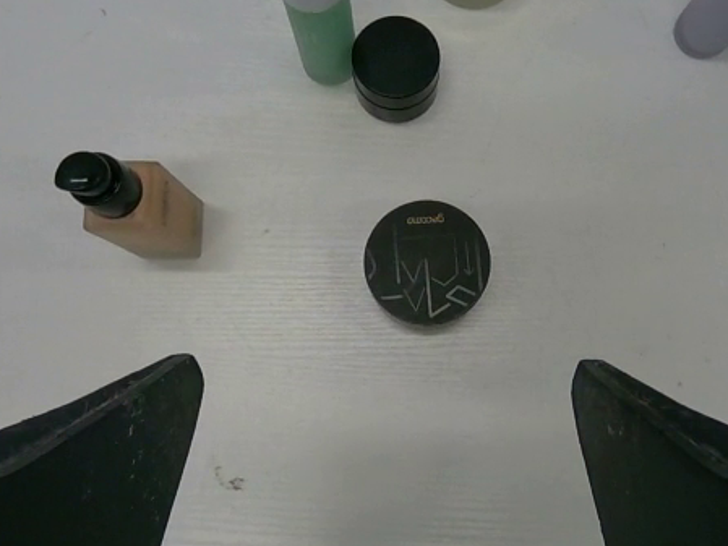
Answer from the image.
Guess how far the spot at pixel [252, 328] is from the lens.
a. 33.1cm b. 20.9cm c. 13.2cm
a
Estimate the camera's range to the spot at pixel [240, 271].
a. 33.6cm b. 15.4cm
a
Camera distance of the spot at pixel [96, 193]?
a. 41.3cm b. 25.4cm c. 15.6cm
b
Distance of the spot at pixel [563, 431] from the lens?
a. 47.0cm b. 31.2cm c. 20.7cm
b
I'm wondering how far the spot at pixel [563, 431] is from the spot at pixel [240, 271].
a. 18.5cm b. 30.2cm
a
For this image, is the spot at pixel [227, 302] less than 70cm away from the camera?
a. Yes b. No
a
